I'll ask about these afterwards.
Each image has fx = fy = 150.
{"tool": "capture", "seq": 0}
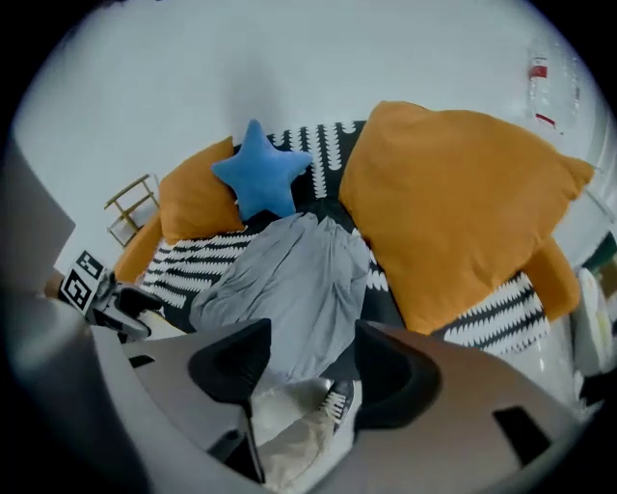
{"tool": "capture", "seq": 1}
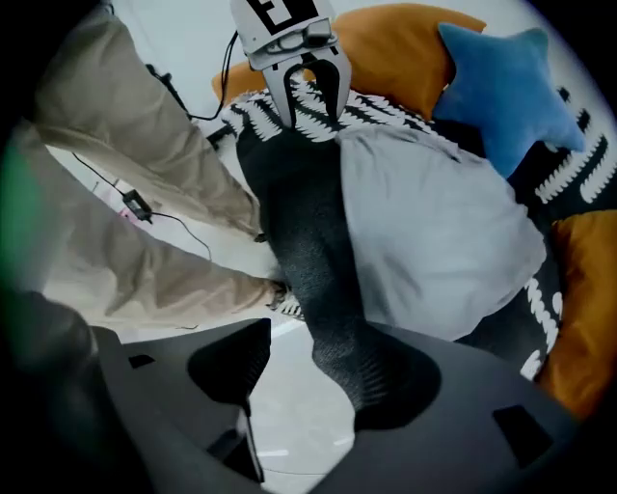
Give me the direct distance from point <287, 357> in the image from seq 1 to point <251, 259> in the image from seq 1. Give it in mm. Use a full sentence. Between point <287, 357> in the image from seq 1 and point <251, 259> in the image from seq 1, the distance is 474 mm.
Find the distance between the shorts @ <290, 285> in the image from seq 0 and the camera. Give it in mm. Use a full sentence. The estimated depth of the shorts @ <290, 285> in the image from seq 0 from the camera is 344 mm.
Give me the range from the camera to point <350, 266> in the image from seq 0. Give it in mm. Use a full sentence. Relative to the camera, point <350, 266> in the image from seq 0 sits at a depth of 322 mm.
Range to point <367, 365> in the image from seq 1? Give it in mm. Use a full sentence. The camera sees point <367, 365> in the image from seq 1 at a depth of 70 mm.
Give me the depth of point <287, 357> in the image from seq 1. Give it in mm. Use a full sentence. The range from the camera to point <287, 357> in the image from seq 1 is 543 mm.
